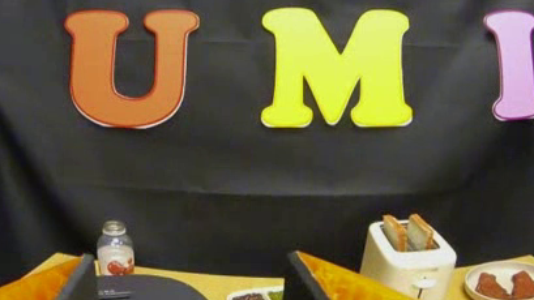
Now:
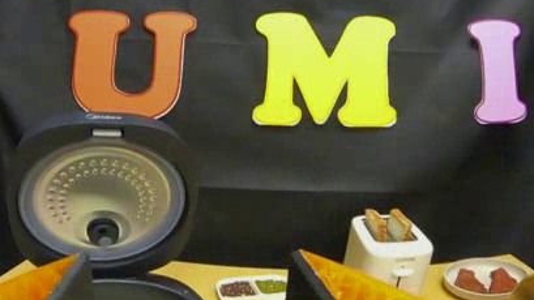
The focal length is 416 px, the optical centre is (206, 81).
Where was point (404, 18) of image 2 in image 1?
[417, 11]
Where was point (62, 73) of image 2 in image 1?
[59, 78]
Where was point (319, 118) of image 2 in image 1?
[331, 118]
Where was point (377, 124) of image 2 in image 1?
[393, 123]
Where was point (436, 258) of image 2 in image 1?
[458, 266]
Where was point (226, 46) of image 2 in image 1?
[231, 44]
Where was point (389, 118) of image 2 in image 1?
[405, 116]
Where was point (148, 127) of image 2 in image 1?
[151, 132]
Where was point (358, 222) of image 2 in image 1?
[375, 229]
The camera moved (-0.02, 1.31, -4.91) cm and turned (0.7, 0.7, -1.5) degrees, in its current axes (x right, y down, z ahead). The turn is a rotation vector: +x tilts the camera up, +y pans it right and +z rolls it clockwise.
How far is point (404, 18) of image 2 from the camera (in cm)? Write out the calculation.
In image 1: (417, 11)
Lens distortion: too large to triangulate
Depth by eye ≈ 86.0 cm
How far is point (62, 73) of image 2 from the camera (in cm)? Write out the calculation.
In image 1: (59, 78)
Lens distortion: too large to triangulate
Depth by eye ≈ 94.4 cm
